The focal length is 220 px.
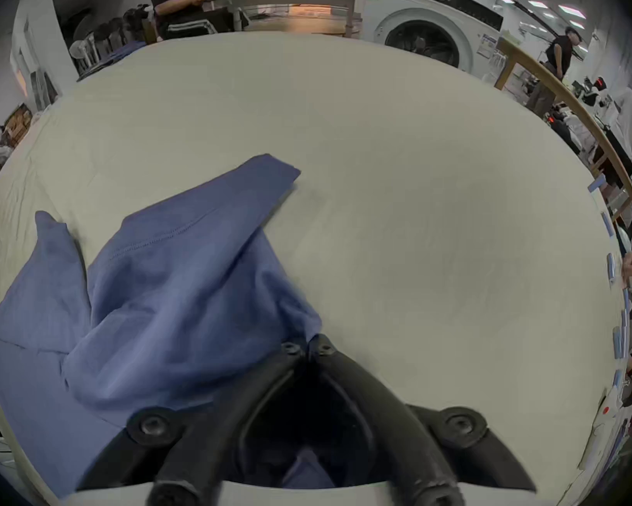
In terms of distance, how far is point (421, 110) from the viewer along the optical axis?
212 millimetres

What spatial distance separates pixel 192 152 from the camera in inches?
6.31

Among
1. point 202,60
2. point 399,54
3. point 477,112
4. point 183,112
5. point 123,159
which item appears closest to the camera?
point 123,159

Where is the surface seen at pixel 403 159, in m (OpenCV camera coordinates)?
(0.077, -0.079, 0.170)

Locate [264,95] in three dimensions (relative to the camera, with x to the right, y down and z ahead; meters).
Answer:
(-0.057, -0.177, 0.202)

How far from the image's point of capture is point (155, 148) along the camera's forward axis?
0.535 feet

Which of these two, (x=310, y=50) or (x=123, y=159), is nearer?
(x=123, y=159)

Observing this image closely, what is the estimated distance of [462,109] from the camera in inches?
9.16

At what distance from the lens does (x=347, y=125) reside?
18.4cm

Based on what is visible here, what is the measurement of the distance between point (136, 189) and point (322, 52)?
37.9 cm

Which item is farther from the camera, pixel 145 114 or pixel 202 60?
pixel 202 60

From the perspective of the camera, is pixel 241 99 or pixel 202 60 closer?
pixel 241 99

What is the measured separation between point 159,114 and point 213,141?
123mm

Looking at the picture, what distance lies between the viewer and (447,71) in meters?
0.32

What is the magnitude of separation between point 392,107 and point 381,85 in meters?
0.07

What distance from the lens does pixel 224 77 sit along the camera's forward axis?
0.744ft

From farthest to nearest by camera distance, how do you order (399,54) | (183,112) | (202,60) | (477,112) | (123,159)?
(399,54) > (202,60) > (477,112) > (183,112) > (123,159)

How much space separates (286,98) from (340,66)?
0.14 metres

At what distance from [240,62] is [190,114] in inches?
6.74

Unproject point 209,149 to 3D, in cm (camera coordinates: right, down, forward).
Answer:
(-9.2, -8.9, 16.2)

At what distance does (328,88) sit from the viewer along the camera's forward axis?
0.22 meters

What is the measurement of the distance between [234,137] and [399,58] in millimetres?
408

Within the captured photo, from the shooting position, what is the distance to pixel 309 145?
6.62 inches
